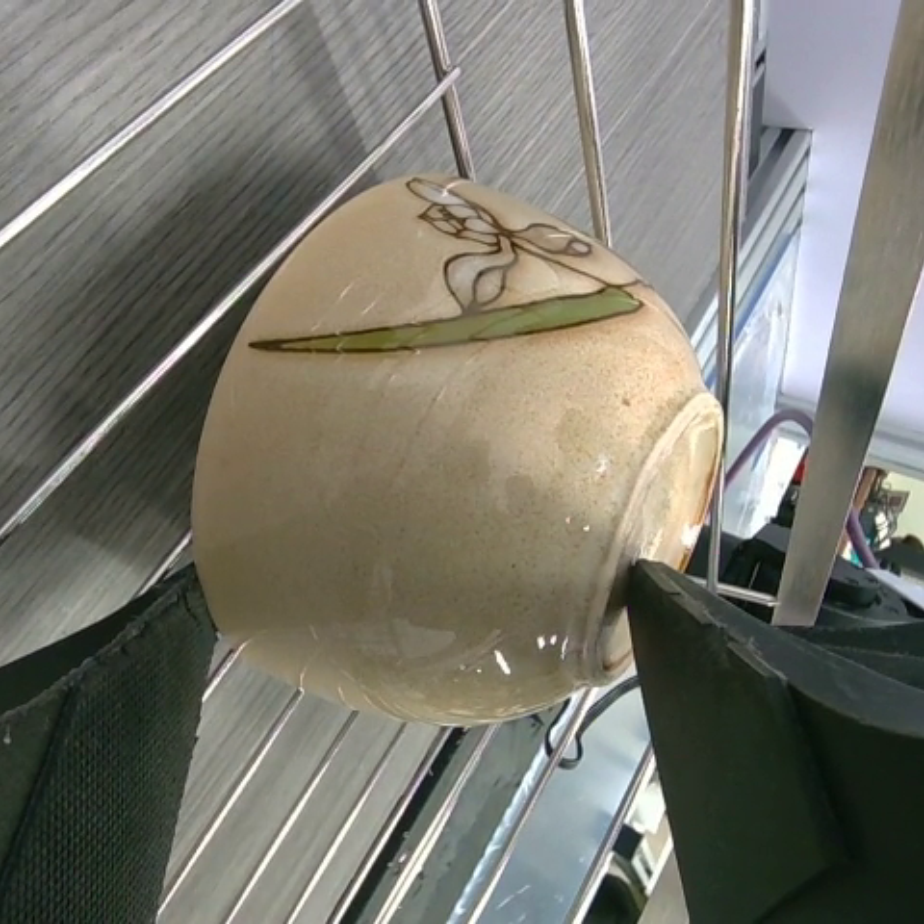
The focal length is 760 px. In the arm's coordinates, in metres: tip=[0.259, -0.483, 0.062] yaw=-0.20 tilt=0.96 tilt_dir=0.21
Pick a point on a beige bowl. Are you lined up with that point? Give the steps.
Beige bowl: pixel (462, 414)
Spot straight below the gripper: (256, 477)
Offset right in the picture: about -0.014 m, ignoring height (the point only appears right of the landing spot because of the viewpoint)
Offset up in the picture: about 0.043 m
Picture right, in the arm's axes = (cos(yaw), sin(yaw)) = (cos(-0.20), sin(-0.20)) = (0.980, -0.199)
Picture up, in the arm's axes = (-sin(yaw), cos(yaw)) = (0.199, 0.980)
Move = offset right * picture right + offset up * picture up = -0.014 * (0.980, -0.199) + 0.043 * (0.199, 0.980) = (-0.005, 0.045) m
Goal = tip + move = (0.259, -0.483) + (-0.005, 0.045) = (0.254, -0.438) m
Distance to move = sqrt((-0.005)^2 + 0.045^2) = 0.045 m
Lined up (within 0.02 m)? 0.045 >= 0.02, so no
